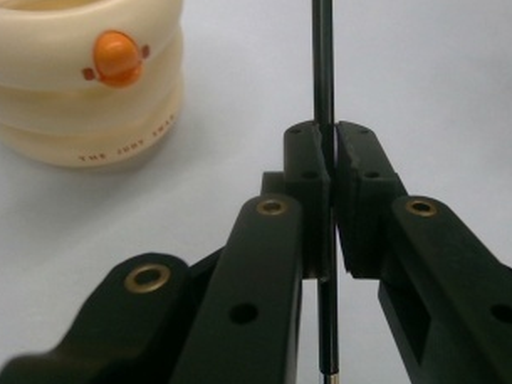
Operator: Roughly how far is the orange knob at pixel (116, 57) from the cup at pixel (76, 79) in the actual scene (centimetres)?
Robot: That's roughly 1.7 cm.
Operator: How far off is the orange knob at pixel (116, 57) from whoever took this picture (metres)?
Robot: About 0.131 m from the camera.
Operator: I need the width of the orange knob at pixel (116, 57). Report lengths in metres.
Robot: It's about 0.016 m across.
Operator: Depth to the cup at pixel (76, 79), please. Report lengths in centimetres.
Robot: I'd estimate 13.1 cm.
